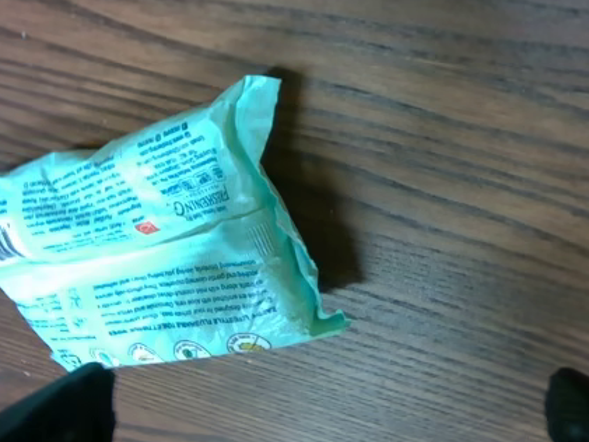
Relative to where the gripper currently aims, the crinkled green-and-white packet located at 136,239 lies 0.058 m to the left and 0.014 m up.
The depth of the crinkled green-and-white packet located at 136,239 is 0.128 m.
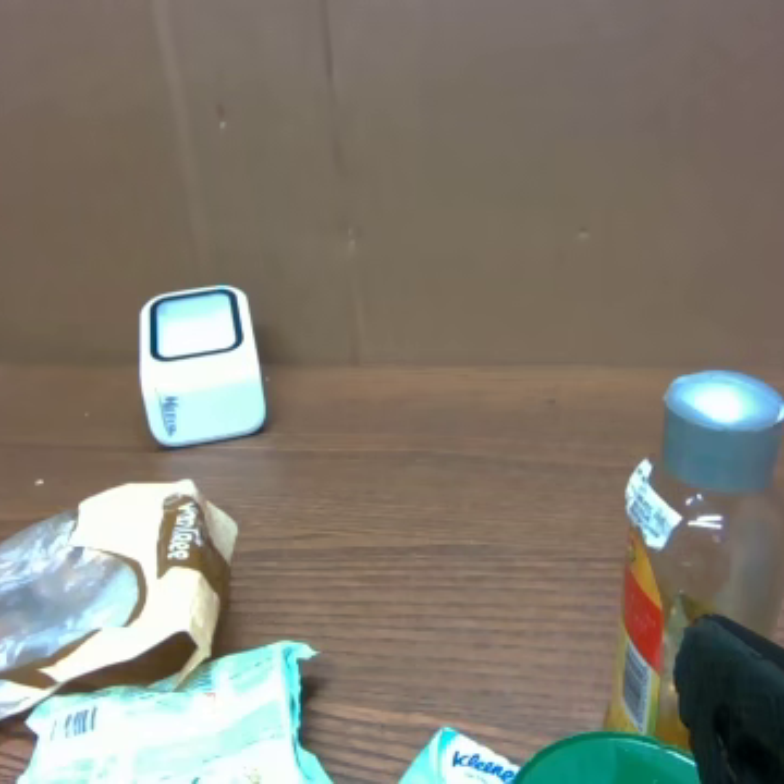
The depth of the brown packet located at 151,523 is 0.366 m.
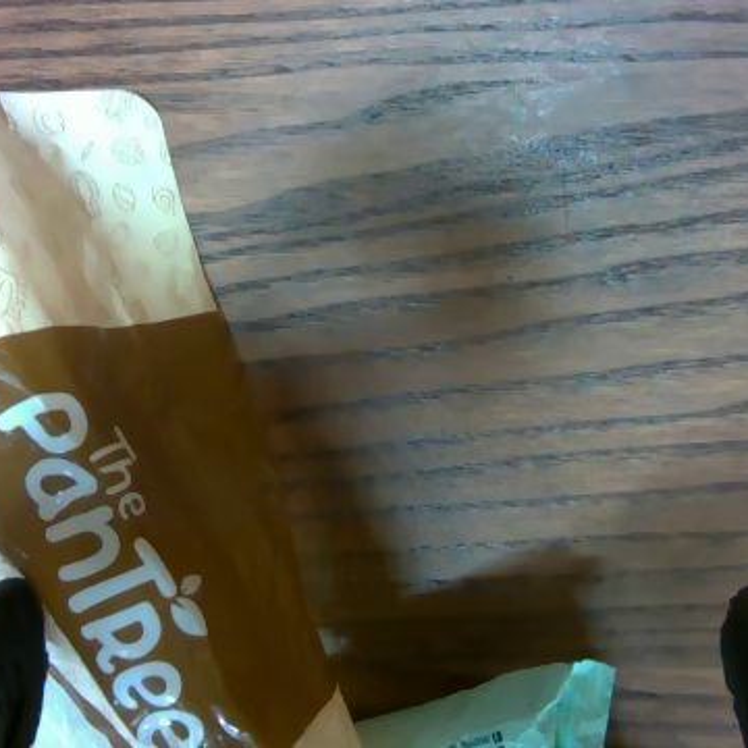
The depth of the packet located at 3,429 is 0.088 m.
